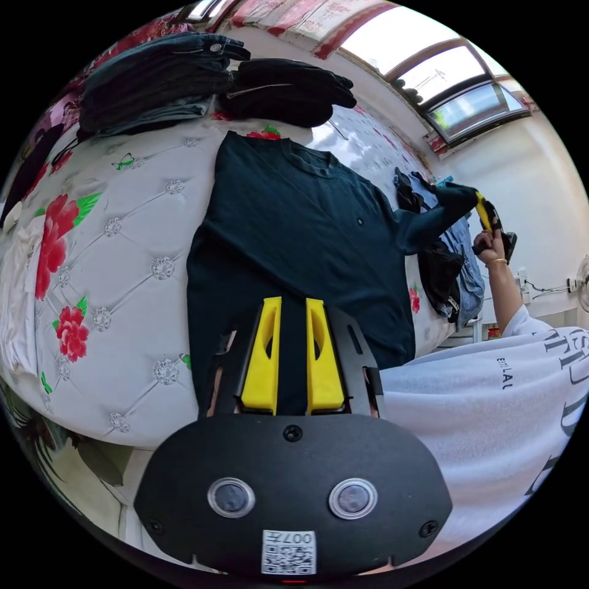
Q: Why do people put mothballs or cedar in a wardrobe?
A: To keep moths away
Q: The spot at pixel column 246, row 342 is how far from the camera? A rough figure will do.
A: Roughly 0.08 m.
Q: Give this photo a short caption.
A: Spreading out a dark top
Q: Say whether the green shirt located at column 294, row 239 is located less than 0.1 m from the camera that shot this.
A: no
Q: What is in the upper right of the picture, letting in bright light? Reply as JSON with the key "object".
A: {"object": "window"}
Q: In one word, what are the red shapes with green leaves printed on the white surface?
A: Flowers
